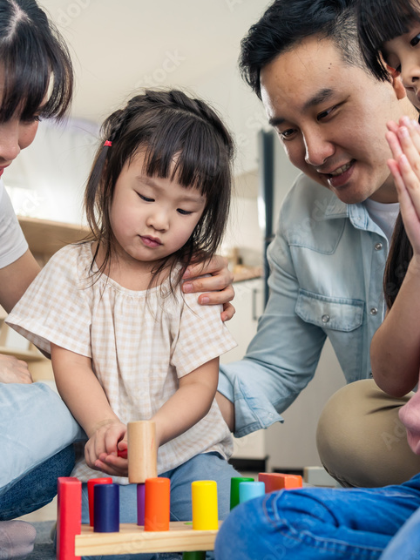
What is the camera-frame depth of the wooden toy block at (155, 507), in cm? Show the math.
Edge pixels: (157, 477), (157, 531)
True span across the view ~ 5.8 cm
Apparent span = 531 - 477 = 54 px
Focal length ~ 680 px
Depth = focal length * true span / apparent span = 680 * 5.8 / 54 = 73.0 cm
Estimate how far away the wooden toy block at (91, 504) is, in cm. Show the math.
Edge pixels: (110, 477), (89, 525)
True span across the view ~ 5.9 cm
Apparent span = sqrt((110 - 89)**2 + (525 - 477)**2) = 52 px
Depth = focal length * true span / apparent span = 680 * 5.9 / 52 = 77.2 cm
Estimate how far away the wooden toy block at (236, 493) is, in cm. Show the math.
Edge pixels: (233, 477), (233, 508)
True span across the view ~ 3.6 cm
Apparent span = 508 - 477 = 31 px
Depth = focal length * true span / apparent span = 680 * 3.6 / 31 = 79.0 cm
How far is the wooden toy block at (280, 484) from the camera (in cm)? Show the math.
Edge pixels: (258, 480), (302, 480)
True span across the view ~ 5.1 cm
Apparent span = 302 - 258 = 44 px
Depth = focal length * true span / apparent span = 680 * 5.1 / 44 = 78.8 cm
